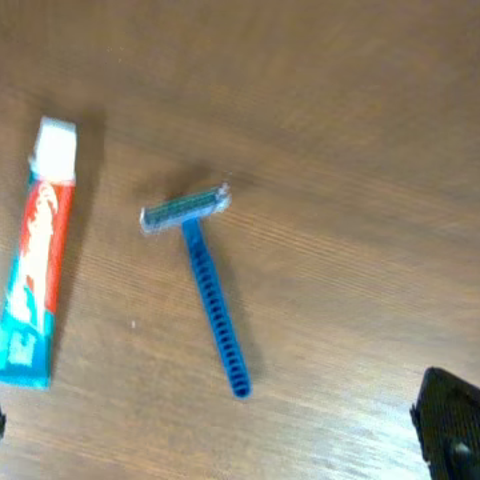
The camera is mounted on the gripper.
how far do the fingers have to go forward to get to the blue razor

approx. 13 cm

Are the gripper and the blue razor aligned to within 3 cm? (Y/N)

Y

